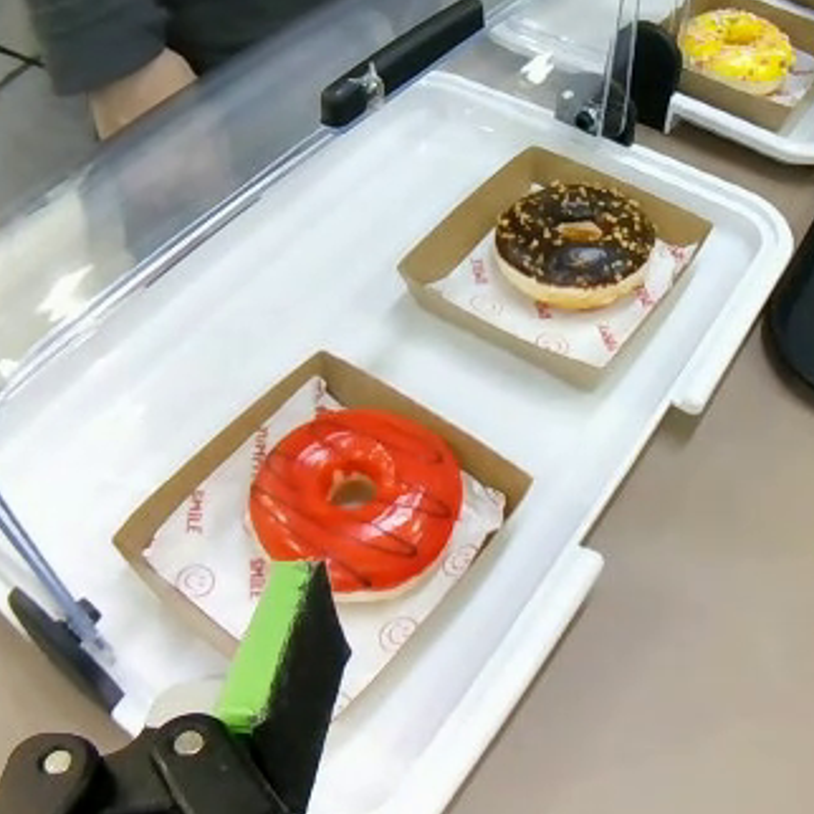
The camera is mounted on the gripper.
> If a vertical line is drawn on the image halfway between the yellow donut at <726, 44> and the red donut at <377, 542>, is the yellow donut at <726, 44> to its left or right?
[1] right
[2] left
[1] right
> Taking horizontal pixel position as a number rising toward the right, does the yellow donut at <726, 44> score higher than the red donut at <377, 542>?
[1] yes
[2] no
[1] yes
> If the red donut at <377, 542> and the yellow donut at <726, 44> were lined up directly in front of the lens without changing how far each is from it, which would be at least partly hidden, the yellow donut at <726, 44> or the red donut at <377, 542>?
[1] the yellow donut
[2] the red donut
[1] the yellow donut
